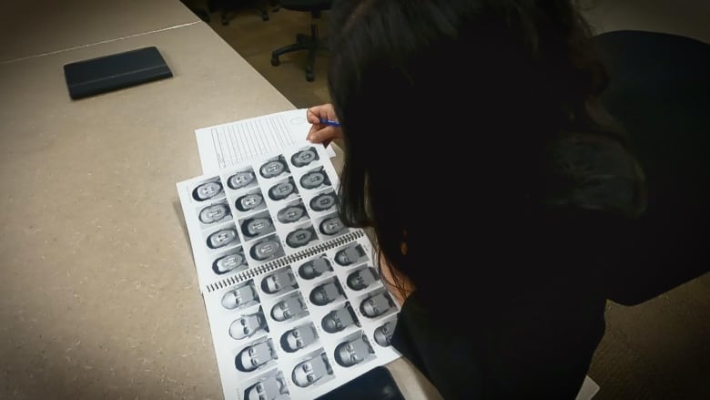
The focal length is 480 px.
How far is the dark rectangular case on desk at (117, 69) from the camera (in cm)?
103.3
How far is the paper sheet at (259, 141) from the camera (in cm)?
84.4
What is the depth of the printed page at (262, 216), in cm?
70.1
